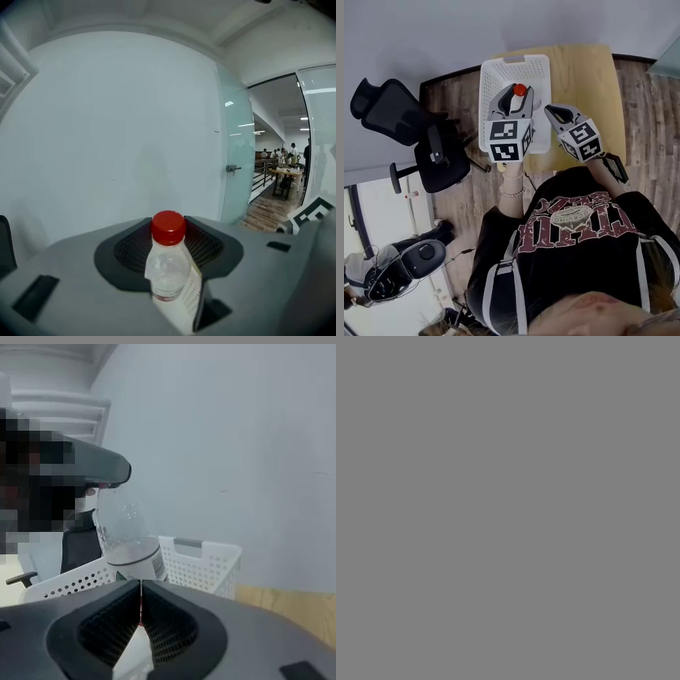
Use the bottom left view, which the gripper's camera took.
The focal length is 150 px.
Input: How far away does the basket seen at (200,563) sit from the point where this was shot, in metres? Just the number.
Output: 0.322
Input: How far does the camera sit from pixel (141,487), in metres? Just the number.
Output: 1.098
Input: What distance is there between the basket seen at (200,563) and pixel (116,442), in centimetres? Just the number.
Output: 123.1
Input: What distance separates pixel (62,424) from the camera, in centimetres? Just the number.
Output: 107.4
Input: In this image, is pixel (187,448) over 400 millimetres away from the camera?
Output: Yes.
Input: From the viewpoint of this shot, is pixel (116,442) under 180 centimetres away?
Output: Yes.
